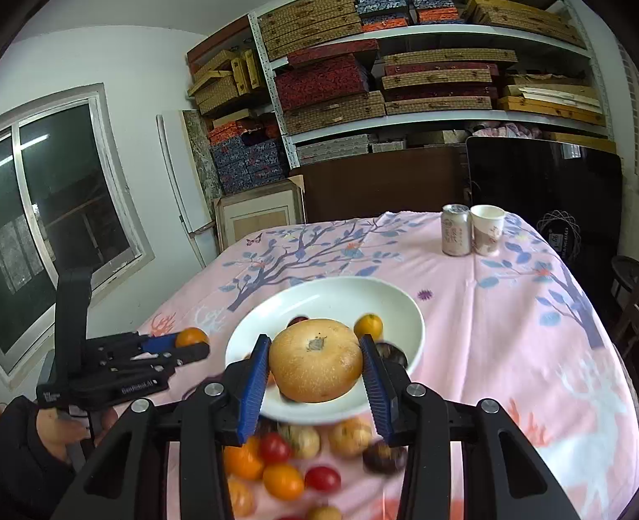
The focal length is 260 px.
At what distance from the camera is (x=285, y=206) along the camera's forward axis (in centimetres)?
139.5

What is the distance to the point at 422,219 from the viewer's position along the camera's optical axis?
63.8 centimetres

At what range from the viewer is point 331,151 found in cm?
129.4

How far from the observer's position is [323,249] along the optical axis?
625 mm

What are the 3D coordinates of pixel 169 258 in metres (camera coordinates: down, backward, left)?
(-0.020, -1.355, 0.901)

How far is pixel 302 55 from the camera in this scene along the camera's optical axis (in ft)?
3.016

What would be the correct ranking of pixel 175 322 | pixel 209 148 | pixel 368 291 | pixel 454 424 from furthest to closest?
pixel 209 148, pixel 175 322, pixel 368 291, pixel 454 424

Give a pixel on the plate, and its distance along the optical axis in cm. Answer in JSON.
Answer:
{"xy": [327, 297], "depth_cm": 41.0}

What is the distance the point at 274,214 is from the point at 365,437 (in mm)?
1348

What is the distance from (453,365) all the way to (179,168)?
5.505ft

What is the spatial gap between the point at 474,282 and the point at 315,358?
36.9cm

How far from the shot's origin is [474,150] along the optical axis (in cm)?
89.5

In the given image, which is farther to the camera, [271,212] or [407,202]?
[271,212]

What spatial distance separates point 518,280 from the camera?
12.82 inches

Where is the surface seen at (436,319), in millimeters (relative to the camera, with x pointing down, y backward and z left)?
(80, -325, -164)

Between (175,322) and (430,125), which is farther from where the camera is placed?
(430,125)

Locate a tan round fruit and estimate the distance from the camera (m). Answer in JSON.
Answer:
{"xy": [316, 359], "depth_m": 0.099}

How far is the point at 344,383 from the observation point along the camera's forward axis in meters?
0.097

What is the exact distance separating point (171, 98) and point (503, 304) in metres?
1.949
